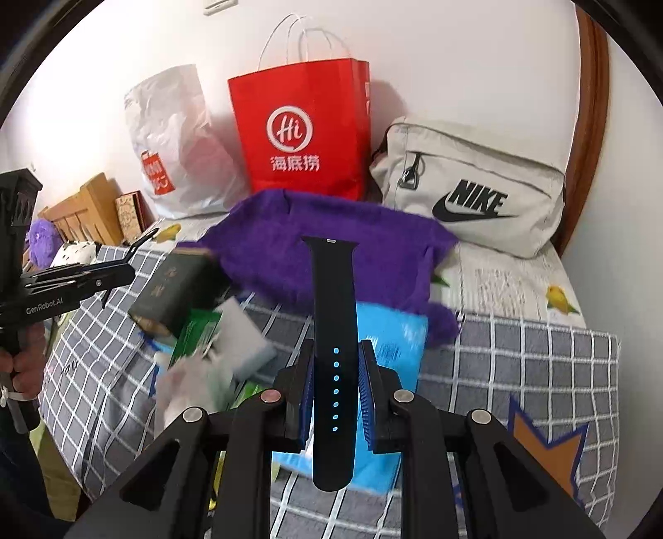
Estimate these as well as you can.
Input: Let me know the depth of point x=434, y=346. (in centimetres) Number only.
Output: 25.3
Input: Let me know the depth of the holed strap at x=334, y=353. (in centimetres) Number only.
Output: 11.1
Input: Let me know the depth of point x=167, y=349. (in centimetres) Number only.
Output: 26.6
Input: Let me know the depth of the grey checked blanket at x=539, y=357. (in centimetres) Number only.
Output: 21.9
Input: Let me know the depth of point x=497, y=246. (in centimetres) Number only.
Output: 35.8
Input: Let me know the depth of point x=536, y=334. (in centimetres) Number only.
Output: 23.4
